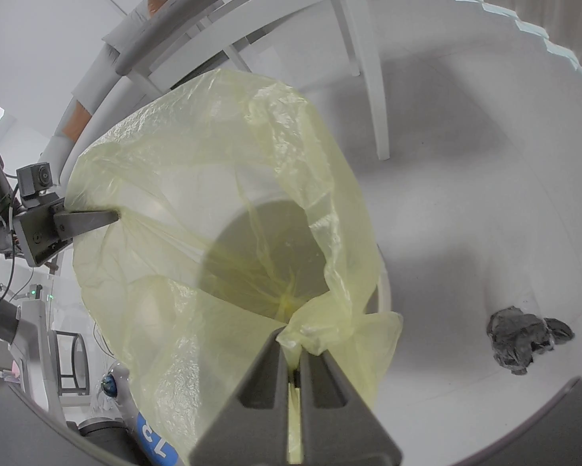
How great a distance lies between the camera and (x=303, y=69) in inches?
27.17

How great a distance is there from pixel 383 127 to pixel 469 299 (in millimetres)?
356

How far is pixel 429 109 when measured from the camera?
41.5 centimetres

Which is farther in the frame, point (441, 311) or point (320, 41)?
point (320, 41)

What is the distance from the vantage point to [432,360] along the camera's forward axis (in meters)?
0.286

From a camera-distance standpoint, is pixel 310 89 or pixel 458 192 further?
pixel 310 89

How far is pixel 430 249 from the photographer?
1.130ft

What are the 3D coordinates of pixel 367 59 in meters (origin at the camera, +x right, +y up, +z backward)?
(0.110, 0.246, -0.227)

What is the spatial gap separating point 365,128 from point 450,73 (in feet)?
1.136

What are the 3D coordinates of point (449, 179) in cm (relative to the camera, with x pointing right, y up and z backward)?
(33.3, 10.8, -35.8)

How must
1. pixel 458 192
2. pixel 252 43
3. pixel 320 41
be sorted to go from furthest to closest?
pixel 252 43 > pixel 320 41 > pixel 458 192

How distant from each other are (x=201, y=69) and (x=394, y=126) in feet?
5.157

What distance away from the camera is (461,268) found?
1.013 ft

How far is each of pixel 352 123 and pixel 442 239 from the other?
0.374 m

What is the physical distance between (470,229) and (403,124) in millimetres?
298

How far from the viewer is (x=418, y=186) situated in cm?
38.5

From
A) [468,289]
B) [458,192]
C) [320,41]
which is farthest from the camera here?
[320,41]

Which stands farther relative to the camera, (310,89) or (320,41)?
(320,41)

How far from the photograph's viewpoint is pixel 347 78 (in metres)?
0.570

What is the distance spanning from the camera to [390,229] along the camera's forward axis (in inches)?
15.32

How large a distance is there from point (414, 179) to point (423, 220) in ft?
0.305

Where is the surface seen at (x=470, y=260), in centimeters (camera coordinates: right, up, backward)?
(32.9, -5.5, -30.4)

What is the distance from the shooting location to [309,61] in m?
0.696
